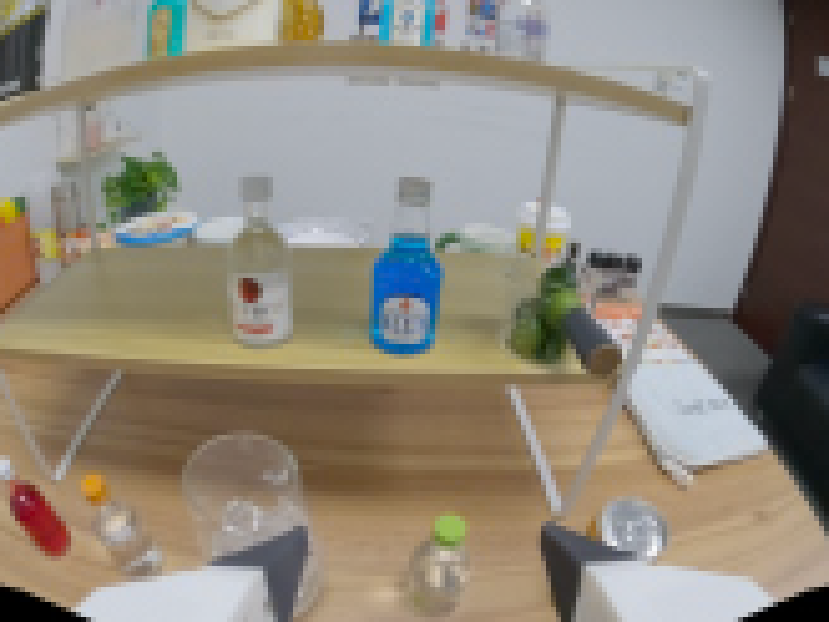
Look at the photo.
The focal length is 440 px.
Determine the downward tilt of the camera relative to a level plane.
29 degrees
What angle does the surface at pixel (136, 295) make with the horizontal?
1 degree
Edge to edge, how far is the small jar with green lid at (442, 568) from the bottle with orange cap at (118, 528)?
0.184 m
